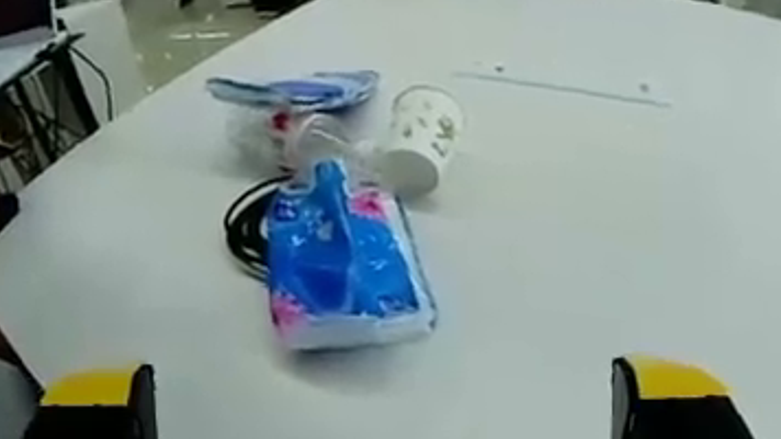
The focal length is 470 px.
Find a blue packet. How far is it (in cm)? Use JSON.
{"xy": [345, 279], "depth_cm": 28.1}
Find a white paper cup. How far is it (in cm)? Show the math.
Pixel: (428, 119)
Endpoints: (389, 131), (453, 153)
Span in pixels = √((453 - 389)² + (153 - 131)²) = 68 px
Real span ≈ 5.7 cm
Depth = focal length × real span / span in pixels = 470 × 5.7 / 68 = 39.4 cm
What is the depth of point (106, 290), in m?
0.335
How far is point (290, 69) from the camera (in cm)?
67.1
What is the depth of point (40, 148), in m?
1.496
